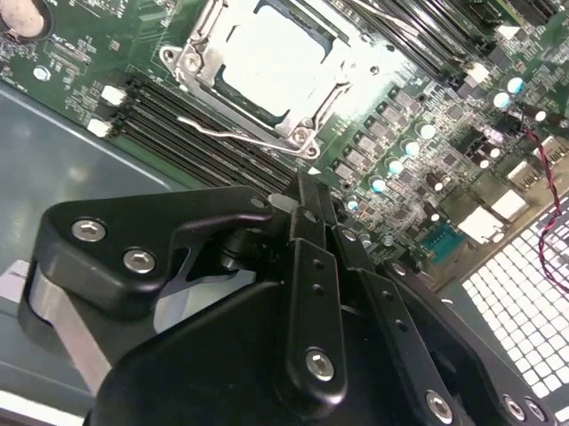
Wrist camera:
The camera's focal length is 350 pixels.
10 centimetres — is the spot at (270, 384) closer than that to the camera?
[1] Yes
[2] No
1

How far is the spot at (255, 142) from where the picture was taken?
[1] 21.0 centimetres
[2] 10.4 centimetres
1

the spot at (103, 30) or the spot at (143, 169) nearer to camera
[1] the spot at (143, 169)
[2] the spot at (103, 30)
2

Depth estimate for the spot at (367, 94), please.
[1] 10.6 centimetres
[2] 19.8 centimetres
2

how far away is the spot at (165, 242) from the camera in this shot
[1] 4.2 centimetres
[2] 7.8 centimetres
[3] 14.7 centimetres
2

